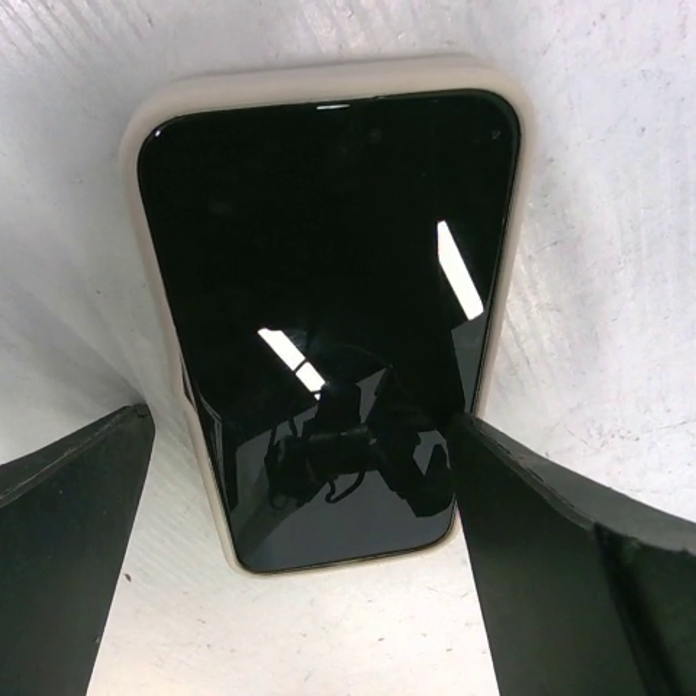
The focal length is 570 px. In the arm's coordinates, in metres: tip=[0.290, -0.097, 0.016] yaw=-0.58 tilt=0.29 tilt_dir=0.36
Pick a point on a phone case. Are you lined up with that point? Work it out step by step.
Phone case: pixel (440, 73)
Spot straight below the gripper: (296, 420)
Offset right in the image ≈ 0.027 m
Offset up in the image ≈ 0.082 m
Image right, in the arm's axes = (cos(yaw), sin(yaw)) = (cos(-0.58), sin(-0.58)) = (0.836, -0.548)
Image up, in the arm's axes = (-sin(yaw), cos(yaw)) = (0.548, 0.836)
Move = offset right × image right + offset up × image up = 0.027 × (0.836, -0.548) + 0.082 × (0.548, 0.836) = (0.068, 0.054) m
Target = tip + move = (0.290, -0.097) + (0.068, 0.054) = (0.358, -0.043) m
Distance to move = √(0.068² + 0.054²) = 0.087 m
Lined up (within 0.02 m)? 0.087 ≥ 0.02, so no
